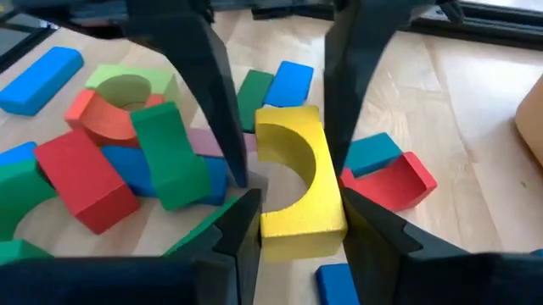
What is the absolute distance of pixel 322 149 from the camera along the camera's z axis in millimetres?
110

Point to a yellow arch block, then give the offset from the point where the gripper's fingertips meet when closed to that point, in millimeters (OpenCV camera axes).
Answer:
(324, 191), offset (7, -4, -11)

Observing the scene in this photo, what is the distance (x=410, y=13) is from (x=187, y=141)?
0.133 metres

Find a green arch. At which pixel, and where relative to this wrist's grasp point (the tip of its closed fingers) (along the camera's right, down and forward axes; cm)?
(165, 152), offset (-7.5, -1.8, 5.5)

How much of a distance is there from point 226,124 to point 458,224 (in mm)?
176

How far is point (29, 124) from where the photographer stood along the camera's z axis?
0.213m

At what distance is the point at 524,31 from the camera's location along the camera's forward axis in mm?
338

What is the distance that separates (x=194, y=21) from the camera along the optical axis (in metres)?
0.093

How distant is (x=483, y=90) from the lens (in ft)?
0.954

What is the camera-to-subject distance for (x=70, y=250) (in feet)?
0.521

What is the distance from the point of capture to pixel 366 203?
0.091 meters

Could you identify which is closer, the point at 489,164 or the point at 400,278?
the point at 400,278

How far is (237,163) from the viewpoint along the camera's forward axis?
124 millimetres

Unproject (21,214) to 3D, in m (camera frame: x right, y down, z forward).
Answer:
(-0.154, 0.038, 0.167)

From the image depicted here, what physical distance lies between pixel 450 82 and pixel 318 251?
11.05 inches

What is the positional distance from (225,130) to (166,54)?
37mm

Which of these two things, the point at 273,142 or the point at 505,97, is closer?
the point at 273,142

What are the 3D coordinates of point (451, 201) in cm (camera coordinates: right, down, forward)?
(13.0, 3.6, 20.1)

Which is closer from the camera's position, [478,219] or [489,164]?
[478,219]
